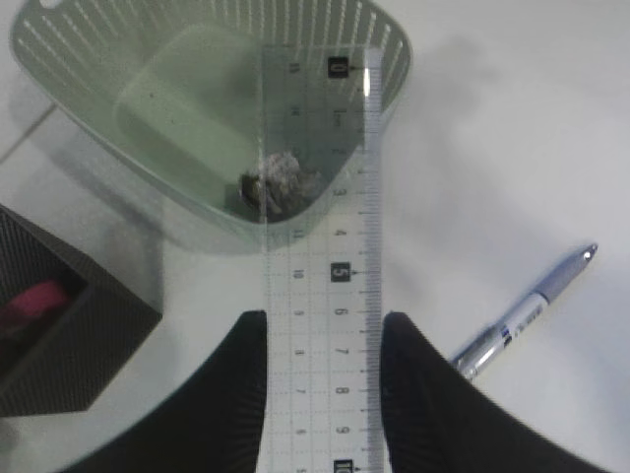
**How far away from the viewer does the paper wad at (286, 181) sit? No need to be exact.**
~11 centimeters

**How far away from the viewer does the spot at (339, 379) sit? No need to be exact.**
~12 centimeters

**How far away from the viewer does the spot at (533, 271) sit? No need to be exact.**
~33 centimeters

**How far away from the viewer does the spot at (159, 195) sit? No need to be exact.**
~35 centimeters

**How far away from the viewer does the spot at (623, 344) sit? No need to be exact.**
~32 centimeters

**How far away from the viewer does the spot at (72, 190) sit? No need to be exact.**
~35 centimeters

